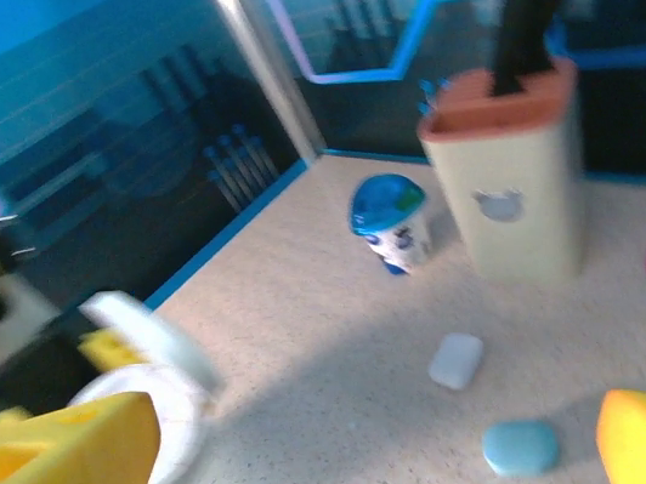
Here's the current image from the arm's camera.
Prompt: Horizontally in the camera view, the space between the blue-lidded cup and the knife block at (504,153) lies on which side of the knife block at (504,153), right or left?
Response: Left.

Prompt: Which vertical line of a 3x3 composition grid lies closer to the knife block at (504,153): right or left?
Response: Right.

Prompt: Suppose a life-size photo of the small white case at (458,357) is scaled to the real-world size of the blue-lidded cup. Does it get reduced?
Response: No.

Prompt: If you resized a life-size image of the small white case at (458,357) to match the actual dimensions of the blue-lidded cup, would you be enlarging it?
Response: Yes.

